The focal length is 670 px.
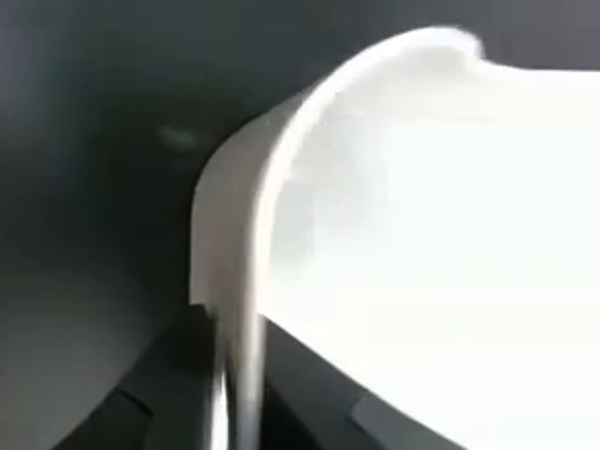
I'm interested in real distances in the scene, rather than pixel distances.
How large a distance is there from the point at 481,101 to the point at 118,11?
0.082 m

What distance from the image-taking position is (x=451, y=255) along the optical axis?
164mm

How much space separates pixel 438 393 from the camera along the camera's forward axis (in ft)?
0.547

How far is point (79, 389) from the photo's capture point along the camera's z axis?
14.5 centimetres

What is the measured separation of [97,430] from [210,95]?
9.6cm

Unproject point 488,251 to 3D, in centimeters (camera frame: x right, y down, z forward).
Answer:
(4.3, 0.6, 16.7)

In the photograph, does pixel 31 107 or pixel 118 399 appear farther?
pixel 31 107

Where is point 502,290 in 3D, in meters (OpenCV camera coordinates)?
(0.046, 0.016, 0.169)

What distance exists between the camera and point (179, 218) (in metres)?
0.148

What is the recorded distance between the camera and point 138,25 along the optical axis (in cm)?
14.0

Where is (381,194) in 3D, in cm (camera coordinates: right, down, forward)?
(1.7, -0.7, 15.6)

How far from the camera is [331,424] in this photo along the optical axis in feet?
0.228

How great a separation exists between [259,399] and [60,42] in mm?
93

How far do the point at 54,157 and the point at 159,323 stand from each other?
4.4 centimetres

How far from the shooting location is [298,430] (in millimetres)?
69

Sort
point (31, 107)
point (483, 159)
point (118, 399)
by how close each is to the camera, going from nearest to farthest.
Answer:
point (118, 399), point (31, 107), point (483, 159)

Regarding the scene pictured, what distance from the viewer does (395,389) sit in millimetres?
163

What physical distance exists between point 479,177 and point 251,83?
0.057 metres

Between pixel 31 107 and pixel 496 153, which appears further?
pixel 496 153

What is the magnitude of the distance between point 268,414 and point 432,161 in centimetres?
9.5

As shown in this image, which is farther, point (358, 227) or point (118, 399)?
point (358, 227)

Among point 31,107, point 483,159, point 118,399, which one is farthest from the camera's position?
point 483,159

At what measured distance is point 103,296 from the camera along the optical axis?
0.144m
